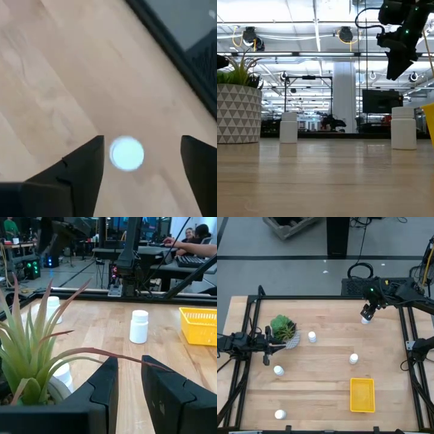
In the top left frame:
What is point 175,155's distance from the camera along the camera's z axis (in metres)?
0.289

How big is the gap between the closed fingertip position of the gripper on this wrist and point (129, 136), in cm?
18.3

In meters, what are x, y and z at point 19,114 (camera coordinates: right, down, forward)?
(-0.125, 0.008, 0.284)

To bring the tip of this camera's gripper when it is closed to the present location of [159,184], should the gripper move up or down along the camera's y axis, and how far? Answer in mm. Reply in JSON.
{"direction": "down", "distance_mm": 95}

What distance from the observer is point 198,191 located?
8.3 centimetres

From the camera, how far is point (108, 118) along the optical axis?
29.1 cm

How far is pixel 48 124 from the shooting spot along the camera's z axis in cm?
28.4

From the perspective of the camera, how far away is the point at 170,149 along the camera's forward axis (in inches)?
11.40

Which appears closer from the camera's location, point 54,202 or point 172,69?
point 54,202

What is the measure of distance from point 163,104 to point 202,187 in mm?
226

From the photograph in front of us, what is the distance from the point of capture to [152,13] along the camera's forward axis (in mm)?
299

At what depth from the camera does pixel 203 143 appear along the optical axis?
8.8cm

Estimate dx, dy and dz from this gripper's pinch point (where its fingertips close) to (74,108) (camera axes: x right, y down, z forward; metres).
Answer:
(-0.068, -0.018, 0.181)

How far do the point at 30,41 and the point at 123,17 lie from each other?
149 millimetres

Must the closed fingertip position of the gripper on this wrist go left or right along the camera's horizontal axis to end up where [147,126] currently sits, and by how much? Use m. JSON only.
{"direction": "right", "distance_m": 0.040}

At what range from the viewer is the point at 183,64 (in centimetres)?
29.3

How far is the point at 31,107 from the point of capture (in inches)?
11.26

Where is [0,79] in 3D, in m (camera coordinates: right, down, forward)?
(-0.154, -0.041, 0.290)

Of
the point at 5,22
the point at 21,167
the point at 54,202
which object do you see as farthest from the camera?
the point at 5,22

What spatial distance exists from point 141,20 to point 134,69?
0.083m

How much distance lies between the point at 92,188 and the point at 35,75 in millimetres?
247

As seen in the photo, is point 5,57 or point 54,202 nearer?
point 54,202

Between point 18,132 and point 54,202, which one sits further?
point 18,132

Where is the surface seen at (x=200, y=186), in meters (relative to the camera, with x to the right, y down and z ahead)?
(0.040, 0.034, 0.081)

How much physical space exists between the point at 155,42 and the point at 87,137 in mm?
184

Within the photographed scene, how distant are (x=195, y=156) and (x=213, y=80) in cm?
25.3

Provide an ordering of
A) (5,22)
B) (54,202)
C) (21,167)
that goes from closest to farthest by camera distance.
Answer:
(54,202), (21,167), (5,22)
